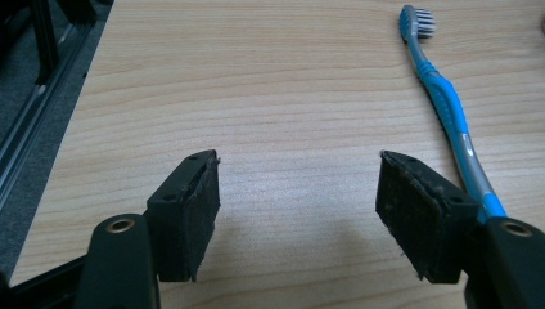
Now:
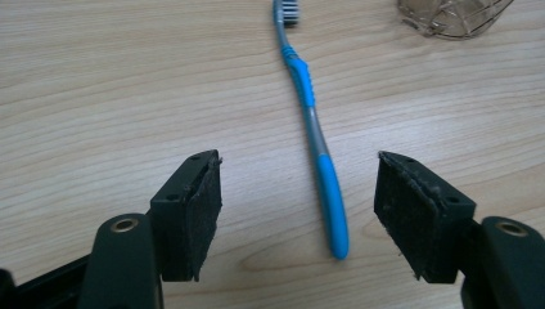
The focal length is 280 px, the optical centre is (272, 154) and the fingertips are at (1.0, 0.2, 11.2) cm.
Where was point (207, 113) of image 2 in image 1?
[335, 125]
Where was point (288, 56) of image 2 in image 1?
[428, 72]
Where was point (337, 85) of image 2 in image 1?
[481, 112]
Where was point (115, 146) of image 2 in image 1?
[233, 148]
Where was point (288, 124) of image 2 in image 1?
[429, 149]
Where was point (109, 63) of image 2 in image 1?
[226, 58]
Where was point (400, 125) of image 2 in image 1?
out of view
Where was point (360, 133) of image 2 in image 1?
[519, 172]
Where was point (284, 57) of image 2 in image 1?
[421, 74]
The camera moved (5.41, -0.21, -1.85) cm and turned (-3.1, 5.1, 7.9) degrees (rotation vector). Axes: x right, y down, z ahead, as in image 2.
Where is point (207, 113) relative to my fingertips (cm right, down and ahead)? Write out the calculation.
Match in image 1: (335, 125)
Lens distortion: small
Corrected for the turn = (335, 125) rotated by (3.1, -5.1, -7.9) degrees = (304, 104)
Shift in x = 304 - 207 = 97 px
Pixels from centre = 304 - 272 = 32 px
Depth = (focal length * move right - pixels from centre * move ahead) / shift = (280 * 5.41 - 32 * (-1.85)) / 97 = (1514.8 - (-59.2)) / 97 = 1574 / 97 = 16.2 cm
Right of the camera = (x - centre x) * depth / focal length = (207 - 272) * 16.2 / 280 = -3.8 cm
Down from the camera = (y - centre y) * depth / focal length = (113 - 154) * 16.2 / 280 = -2.4 cm
Offset = (right, down, depth) - fingertips = (-3.8, -2.4, 16.2) - (1.0, 0.2, 11.2) = (-4.8, -2.6, 5.0) cm
Would the fingertips close on that exact spot? no
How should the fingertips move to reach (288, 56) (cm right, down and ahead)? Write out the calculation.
Match in image 1: (428, 72)
Lens distortion: small
Corrected for the turn = (428, 72) rotated by (3.1, -5.1, -7.9) degrees = (386, 41)
Shift in x = 386 - 288 = 98 px
Pixels from centre = 386 - 272 = 114 px
Depth = (focal length * move right - pixels from centre * move ahead) / shift = (280 * 5.41 - 114 * (-1.85)) / 98 = (1514.8 - (-210.9)) / 98 = 1725.7 / 98 = 17.6 cm
Right of the camera = (x - centre x) * depth / focal length = (288 - 272) * 17.6 / 280 = 1.0 cm
Down from the camera = (y - centre y) * depth / focal length = (56 - 154) * 17.6 / 280 = -6.2 cm
Offset = (right, down, depth) - fingertips = (1.0, -6.2, 17.6) - (1.0, 0.2, 11.2) = (0.0, -6.4, 6.4) cm
Would the fingertips close on that exact spot? no
